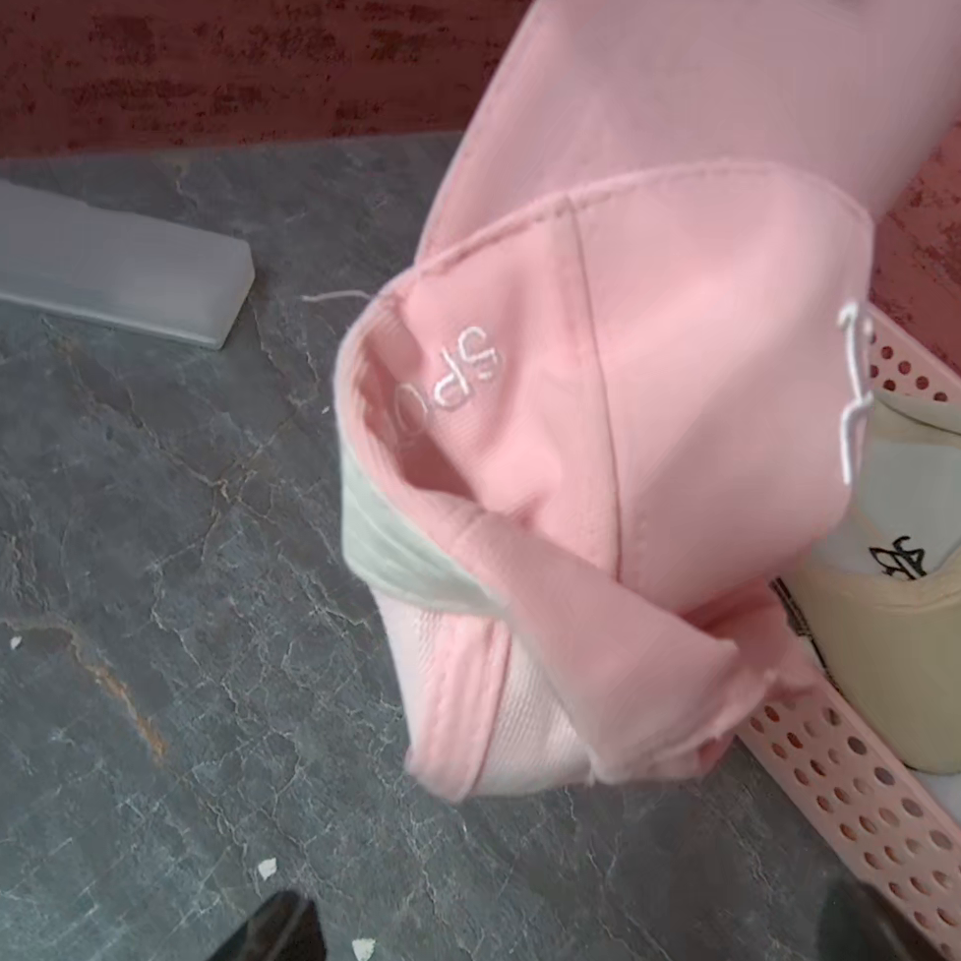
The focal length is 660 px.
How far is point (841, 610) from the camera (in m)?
0.350
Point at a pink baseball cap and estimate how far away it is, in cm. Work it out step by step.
Position in the image: (591, 388)
Edges: (409, 269), (844, 417)
Size in the image = √((844 - 409)² + (417 - 269)²) = 459 px
Physical size ≈ 9.8 cm
Distance = focal length × physical size / size in the image = 660 × 9.8 / 459 = 14.1 cm
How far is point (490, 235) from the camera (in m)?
0.130
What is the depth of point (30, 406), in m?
0.347
